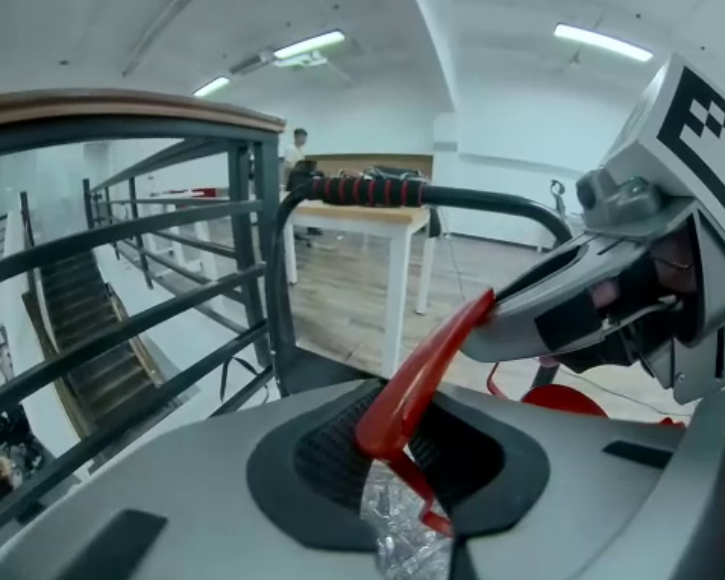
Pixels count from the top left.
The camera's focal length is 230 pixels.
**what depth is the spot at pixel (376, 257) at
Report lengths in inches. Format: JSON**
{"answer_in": 104.7}

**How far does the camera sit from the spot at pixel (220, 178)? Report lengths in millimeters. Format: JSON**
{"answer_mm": 4982}

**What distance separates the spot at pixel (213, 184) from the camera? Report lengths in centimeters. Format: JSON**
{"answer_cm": 483.9}

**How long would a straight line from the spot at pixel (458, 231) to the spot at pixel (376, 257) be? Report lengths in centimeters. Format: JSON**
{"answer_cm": 210.8}

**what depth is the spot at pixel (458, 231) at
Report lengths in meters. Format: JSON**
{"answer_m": 3.883}

